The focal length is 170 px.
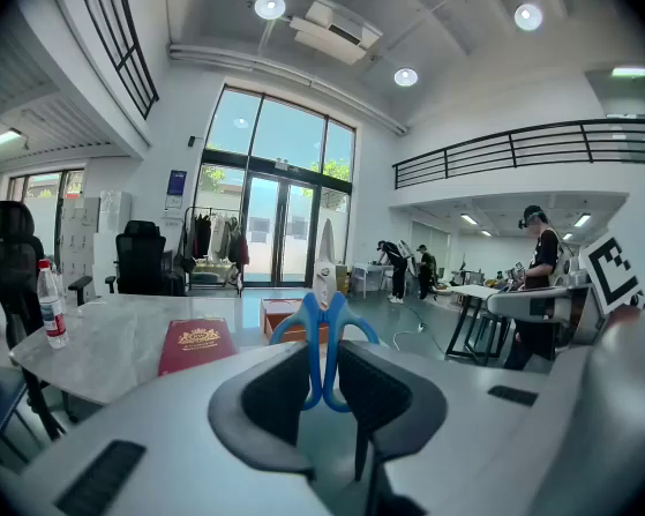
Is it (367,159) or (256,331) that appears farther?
(367,159)

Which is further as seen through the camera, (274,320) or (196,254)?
(196,254)

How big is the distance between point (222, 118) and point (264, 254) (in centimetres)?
300.5

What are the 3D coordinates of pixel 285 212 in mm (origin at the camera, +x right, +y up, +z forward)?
(-778, 952, 3573)

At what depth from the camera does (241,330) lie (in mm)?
549

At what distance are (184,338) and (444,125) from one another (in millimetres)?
5450

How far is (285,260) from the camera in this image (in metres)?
3.66

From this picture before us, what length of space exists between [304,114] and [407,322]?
4.91m

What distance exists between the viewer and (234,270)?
2729 millimetres

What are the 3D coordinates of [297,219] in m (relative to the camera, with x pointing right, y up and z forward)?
(-0.551, 0.828, 3.711)

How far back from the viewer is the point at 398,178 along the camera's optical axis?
442.9 centimetres

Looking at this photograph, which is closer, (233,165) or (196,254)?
(196,254)

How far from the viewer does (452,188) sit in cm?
307.6

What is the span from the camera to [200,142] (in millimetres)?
2417

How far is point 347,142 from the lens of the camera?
13.614 ft

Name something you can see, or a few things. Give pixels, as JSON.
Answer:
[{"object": "scissors", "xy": [324, 328]}]

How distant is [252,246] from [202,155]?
80.24 inches

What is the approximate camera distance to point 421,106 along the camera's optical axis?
11.485ft
